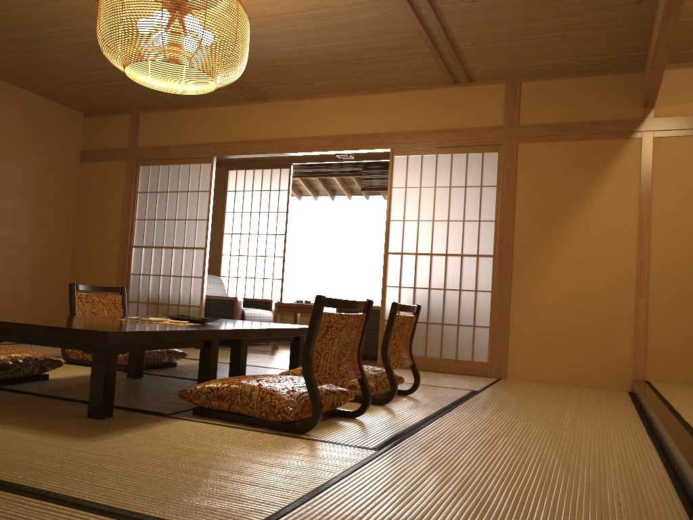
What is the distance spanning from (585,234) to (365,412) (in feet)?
9.33

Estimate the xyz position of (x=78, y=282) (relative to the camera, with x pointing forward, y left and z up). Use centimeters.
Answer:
(669, 299, -11)

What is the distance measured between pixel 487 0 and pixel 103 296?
3344mm

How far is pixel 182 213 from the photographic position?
10.0 metres

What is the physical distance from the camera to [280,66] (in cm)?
509

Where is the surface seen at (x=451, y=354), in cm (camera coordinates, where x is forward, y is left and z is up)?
(801, -140, -110)

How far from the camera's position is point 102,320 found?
9.98ft

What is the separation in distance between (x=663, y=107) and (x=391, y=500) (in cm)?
419

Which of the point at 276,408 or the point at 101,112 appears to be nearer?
the point at 276,408

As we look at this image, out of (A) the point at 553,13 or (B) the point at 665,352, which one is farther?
(B) the point at 665,352

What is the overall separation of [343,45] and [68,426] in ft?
11.4

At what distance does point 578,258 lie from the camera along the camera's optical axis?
472 centimetres

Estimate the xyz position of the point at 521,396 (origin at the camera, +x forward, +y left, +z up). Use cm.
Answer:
(385, -112, -80)

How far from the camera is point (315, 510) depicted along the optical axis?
1.49m

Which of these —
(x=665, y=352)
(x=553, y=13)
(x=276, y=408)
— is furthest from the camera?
(x=665, y=352)

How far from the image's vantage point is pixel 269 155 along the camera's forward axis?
5919mm

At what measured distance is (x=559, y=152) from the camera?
4.83 meters

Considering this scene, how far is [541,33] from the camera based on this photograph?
4.21 metres

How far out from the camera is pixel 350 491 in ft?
5.42

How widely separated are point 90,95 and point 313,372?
5082 millimetres

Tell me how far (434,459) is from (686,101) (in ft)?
12.6

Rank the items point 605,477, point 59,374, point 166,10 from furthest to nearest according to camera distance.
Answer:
point 59,374, point 166,10, point 605,477

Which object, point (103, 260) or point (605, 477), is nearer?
point (605, 477)
